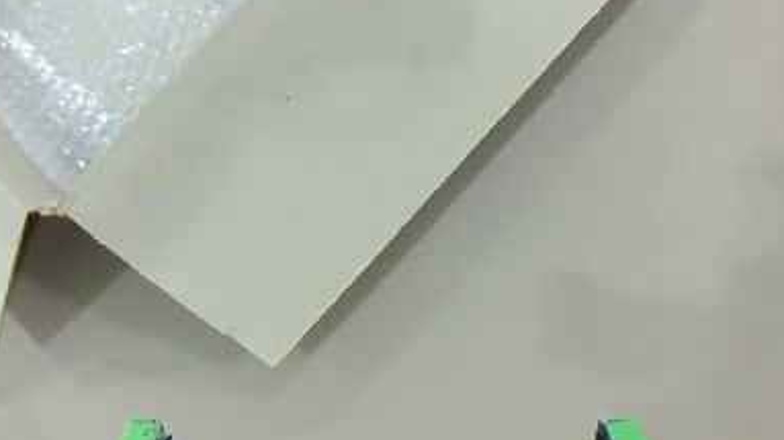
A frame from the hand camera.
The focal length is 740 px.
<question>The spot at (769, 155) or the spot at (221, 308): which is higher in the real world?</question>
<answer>The spot at (221, 308) is higher.</answer>
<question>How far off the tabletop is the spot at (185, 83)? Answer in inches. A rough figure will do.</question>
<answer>It's 4 inches up.</answer>
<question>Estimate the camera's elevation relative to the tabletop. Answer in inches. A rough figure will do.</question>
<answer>The camera is at 15 inches.</answer>
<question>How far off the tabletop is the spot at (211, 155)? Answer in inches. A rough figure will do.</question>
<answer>It's 3 inches up.</answer>
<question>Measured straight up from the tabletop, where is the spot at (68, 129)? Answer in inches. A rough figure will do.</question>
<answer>Its height is 1 inch.</answer>
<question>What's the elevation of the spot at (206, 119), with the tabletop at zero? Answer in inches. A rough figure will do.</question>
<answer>It's 3 inches up.</answer>
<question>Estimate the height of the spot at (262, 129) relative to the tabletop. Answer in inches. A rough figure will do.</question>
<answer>Its height is 3 inches.</answer>
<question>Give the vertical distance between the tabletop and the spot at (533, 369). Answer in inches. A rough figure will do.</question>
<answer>Its height is 0 inches.</answer>
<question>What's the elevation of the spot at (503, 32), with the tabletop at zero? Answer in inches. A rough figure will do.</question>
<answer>Its height is 2 inches.</answer>
